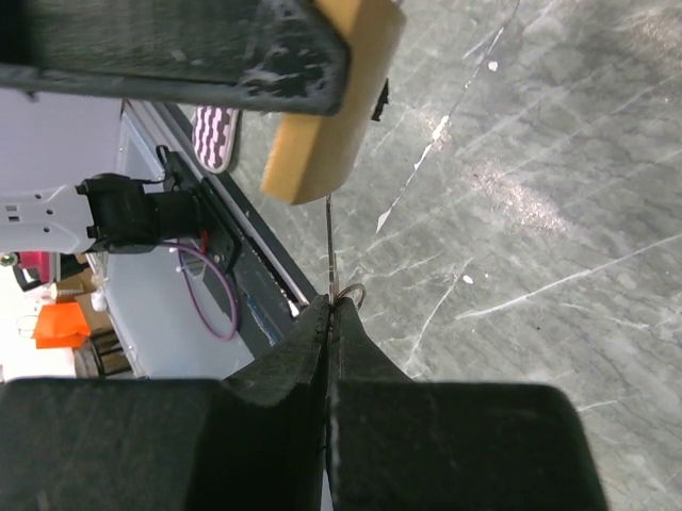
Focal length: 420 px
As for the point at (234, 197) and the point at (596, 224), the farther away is the point at (234, 197).
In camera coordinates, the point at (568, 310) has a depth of 25.5 centimeters.
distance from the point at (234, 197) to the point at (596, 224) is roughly 39.3 centimeters
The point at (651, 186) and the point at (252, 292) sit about 40.8 centimeters from each other.
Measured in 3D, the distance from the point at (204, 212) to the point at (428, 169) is 33.8 centimeters.
